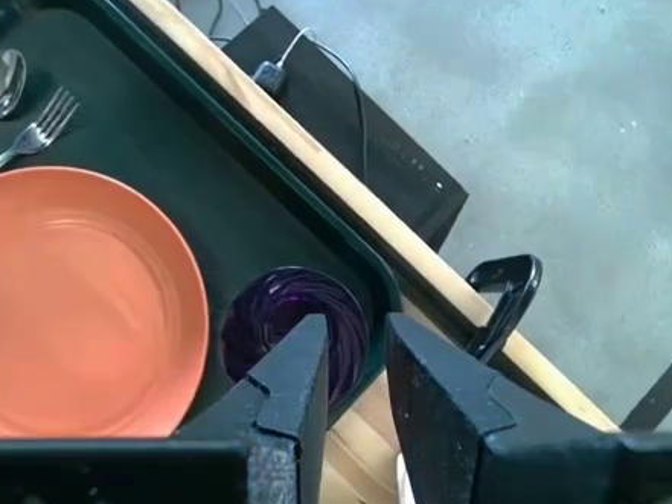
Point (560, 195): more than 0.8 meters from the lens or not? yep
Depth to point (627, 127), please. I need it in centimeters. around 137.4 centimeters
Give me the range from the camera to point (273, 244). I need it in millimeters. around 413 millimeters
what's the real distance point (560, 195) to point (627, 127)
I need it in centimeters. around 27.9 centimeters
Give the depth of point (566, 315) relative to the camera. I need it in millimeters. around 1298 millimeters
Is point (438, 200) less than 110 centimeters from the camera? yep
